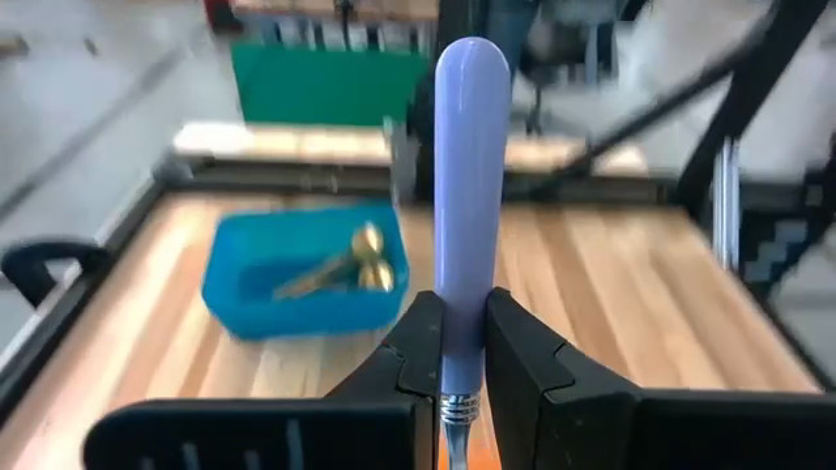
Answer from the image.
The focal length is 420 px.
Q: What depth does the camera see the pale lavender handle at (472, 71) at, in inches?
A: 3.3 in.
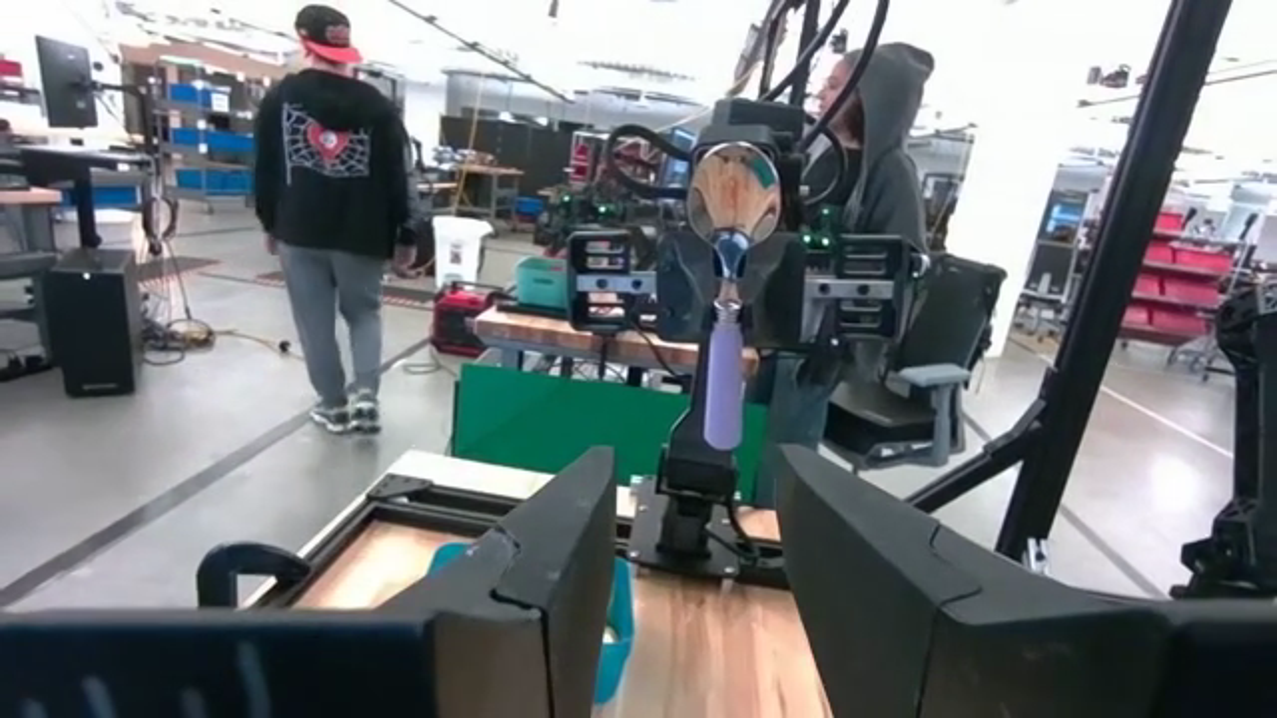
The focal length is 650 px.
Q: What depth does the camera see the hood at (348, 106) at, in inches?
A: 91.9 in.
